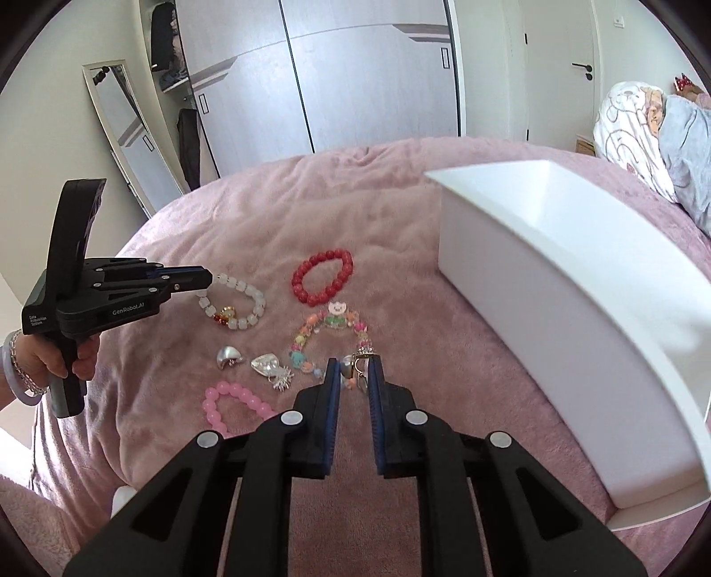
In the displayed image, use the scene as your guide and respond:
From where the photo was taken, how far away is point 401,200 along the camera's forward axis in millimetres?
344

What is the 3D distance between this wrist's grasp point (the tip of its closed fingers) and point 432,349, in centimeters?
8.9

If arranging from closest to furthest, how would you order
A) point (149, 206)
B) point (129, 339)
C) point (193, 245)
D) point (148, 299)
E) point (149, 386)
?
point (148, 299), point (149, 386), point (129, 339), point (193, 245), point (149, 206)

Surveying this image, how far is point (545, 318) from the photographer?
13.4 centimetres

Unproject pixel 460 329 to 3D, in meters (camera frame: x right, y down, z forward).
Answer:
(0.084, 0.028, 0.205)

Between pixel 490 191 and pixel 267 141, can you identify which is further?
pixel 267 141

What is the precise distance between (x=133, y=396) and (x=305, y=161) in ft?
1.613

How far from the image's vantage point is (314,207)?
0.364m

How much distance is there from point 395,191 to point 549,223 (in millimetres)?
215

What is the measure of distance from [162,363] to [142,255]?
0.260 meters

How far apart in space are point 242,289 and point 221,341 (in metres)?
0.062

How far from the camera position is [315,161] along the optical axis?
0.473 meters

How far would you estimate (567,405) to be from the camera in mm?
128

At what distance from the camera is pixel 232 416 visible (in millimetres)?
184

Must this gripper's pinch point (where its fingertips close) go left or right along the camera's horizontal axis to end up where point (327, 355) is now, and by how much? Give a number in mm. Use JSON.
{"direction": "left", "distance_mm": 23}

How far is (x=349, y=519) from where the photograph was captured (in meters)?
0.120

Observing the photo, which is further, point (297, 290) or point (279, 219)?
point (279, 219)

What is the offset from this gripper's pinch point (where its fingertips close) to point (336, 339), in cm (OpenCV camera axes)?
(-1.7, 0.0, 9.0)

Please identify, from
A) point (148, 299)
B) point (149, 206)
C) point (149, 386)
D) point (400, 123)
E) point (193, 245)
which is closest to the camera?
point (148, 299)

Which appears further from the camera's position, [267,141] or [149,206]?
[267,141]

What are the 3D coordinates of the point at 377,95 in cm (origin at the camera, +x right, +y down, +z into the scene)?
(12.6, -113.6, 124.8)

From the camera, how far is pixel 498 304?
0.180m

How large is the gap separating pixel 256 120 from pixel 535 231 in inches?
67.33

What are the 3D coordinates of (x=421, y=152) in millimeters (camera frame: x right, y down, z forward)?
(115, -249, 420)

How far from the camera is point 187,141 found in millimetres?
1331

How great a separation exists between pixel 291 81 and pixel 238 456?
1701 mm

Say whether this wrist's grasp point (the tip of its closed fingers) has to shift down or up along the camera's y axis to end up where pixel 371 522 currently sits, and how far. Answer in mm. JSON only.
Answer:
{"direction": "down", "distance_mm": 95}
